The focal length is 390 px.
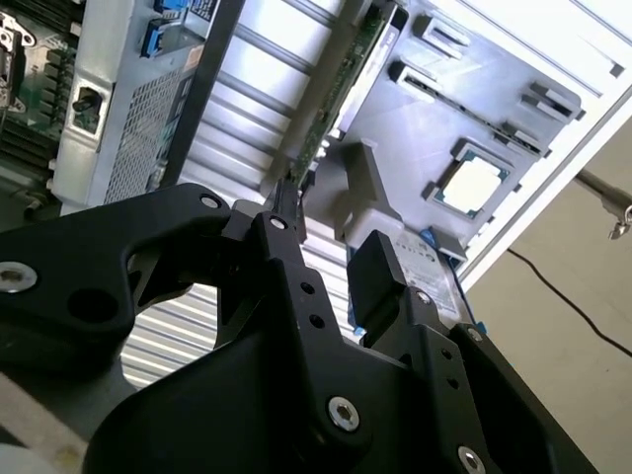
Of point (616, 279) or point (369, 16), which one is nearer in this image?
point (369, 16)

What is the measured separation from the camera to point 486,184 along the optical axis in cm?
35.3

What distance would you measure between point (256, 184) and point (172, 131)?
91mm

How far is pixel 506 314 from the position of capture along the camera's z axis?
157.1 centimetres

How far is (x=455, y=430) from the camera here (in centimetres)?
7.1

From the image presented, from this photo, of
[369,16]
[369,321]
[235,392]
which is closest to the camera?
[235,392]

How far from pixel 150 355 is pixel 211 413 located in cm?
50.2

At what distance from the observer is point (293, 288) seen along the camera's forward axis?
0.274 ft

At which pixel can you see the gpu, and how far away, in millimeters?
(336,94), 280 millimeters

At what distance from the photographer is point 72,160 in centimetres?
18.5

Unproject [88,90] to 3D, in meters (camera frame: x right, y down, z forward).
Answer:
(-0.099, -0.064, 0.169)

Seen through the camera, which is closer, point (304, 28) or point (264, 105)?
point (304, 28)

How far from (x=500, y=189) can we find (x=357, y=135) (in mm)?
147

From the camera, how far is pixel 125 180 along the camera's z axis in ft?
0.829

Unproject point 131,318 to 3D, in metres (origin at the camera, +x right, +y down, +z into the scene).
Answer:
(-0.031, 0.014, 0.066)

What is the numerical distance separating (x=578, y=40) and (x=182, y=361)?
0.543 m

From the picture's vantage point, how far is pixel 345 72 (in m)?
0.279

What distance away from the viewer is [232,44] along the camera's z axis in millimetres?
313
